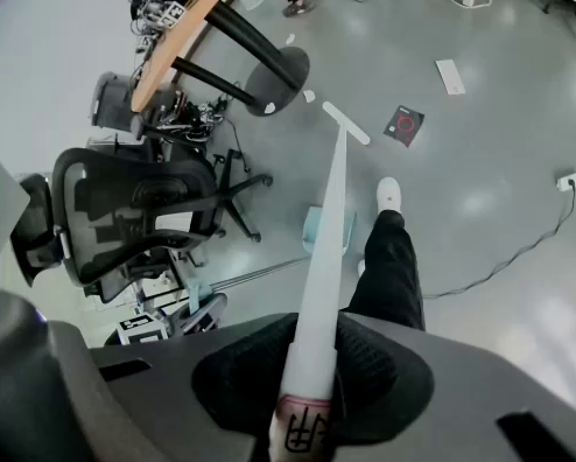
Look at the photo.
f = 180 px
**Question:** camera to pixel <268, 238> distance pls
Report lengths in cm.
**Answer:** About 115.1 centimetres

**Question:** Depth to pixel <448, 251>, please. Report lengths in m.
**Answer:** About 0.581 metres

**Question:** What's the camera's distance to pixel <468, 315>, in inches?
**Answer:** About 20.8 inches

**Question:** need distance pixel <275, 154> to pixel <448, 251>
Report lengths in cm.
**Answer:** About 107.6 centimetres

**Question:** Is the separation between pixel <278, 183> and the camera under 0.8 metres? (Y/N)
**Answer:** N

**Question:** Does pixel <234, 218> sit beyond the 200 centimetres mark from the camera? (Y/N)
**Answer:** N

